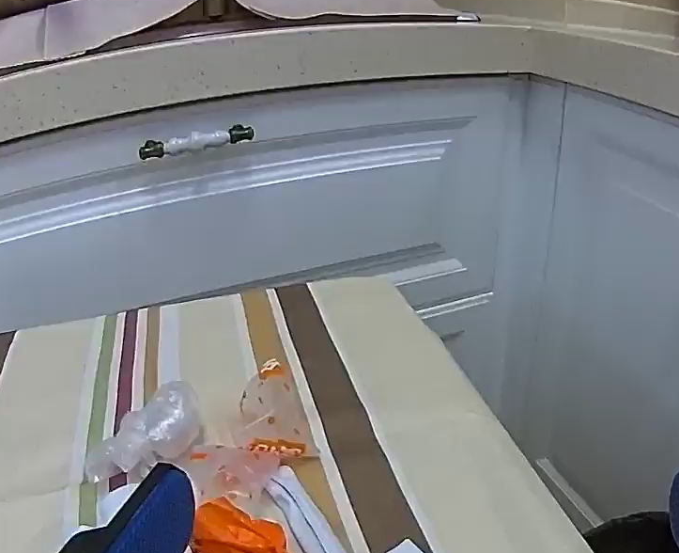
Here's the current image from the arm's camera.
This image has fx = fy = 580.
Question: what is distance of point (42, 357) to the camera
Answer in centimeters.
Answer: 44.8 centimeters

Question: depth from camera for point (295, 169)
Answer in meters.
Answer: 0.639 meters

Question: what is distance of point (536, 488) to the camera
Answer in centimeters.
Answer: 30.1 centimeters

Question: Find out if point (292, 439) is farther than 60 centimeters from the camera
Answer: no

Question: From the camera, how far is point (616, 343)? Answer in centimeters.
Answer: 63.9 centimeters

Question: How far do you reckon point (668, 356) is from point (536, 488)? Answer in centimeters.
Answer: 35.7 centimeters

